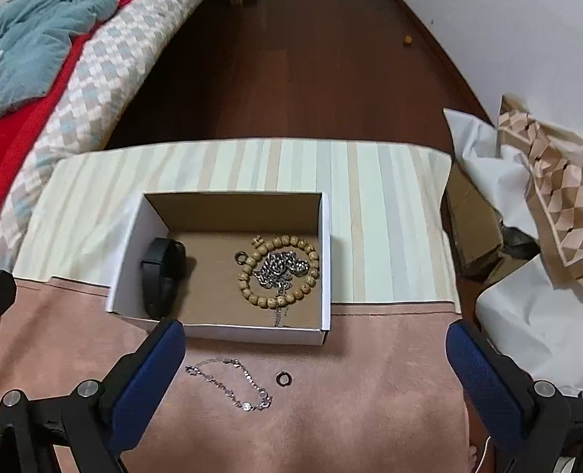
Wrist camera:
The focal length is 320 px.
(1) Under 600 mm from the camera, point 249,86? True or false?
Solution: False
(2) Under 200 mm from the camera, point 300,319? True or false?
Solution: False
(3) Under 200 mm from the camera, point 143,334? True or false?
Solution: False
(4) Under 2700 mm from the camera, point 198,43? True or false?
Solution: True
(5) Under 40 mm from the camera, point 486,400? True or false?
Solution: False
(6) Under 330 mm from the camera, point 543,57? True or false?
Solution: False
